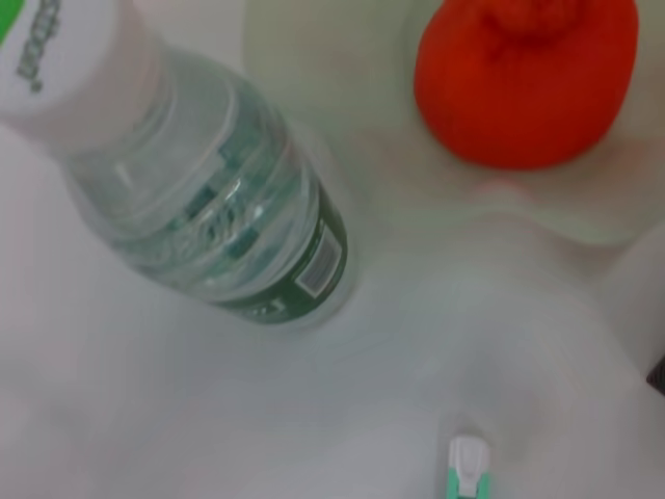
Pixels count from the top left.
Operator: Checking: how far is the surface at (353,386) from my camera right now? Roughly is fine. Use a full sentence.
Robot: From where the picture was taken, the surface at (353,386) is about 10in away.
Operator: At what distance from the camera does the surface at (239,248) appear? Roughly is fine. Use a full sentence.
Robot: The distance between the lens and the surface at (239,248) is 7in.
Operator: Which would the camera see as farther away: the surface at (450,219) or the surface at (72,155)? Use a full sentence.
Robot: For the surface at (450,219) versus the surface at (72,155), the deeper object is the surface at (450,219).
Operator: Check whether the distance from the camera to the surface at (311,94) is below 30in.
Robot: yes
